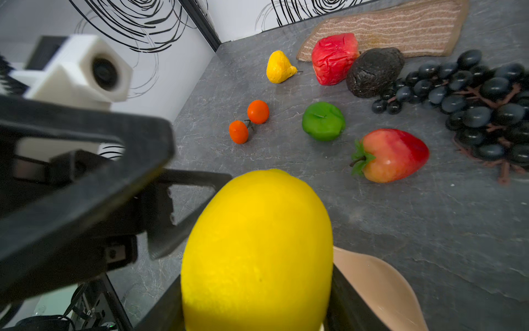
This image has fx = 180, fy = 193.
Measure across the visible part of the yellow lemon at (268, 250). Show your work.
Physical span ≈ 6.0 cm
Edges: (185, 250), (332, 250)
Span in the image = 332 − 185 = 147 px
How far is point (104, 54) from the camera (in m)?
0.12
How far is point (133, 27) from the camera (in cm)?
51.8
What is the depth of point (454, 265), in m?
0.17
